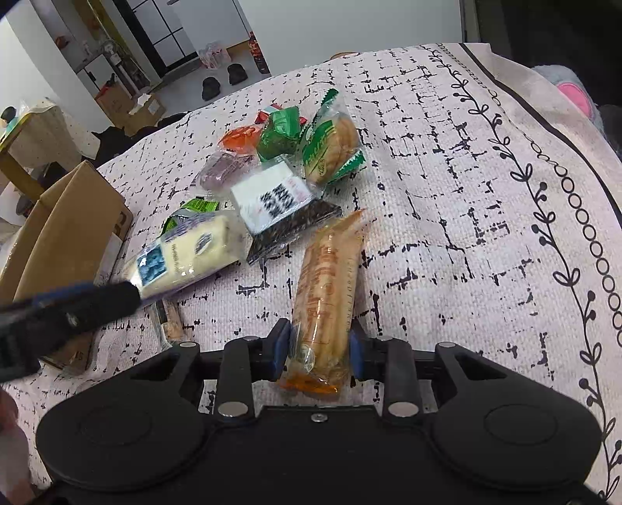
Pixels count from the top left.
Q1. Which has less clearance from the photo's bottom edge, the green biscuit pack near (332,141) or the long orange snack pack near (327,295)?
A1. the long orange snack pack

Q2. For the shortest reach from an image edge to the patterned pink cloth near (467,194), should the arm enter from the right or left edge?
A2. right

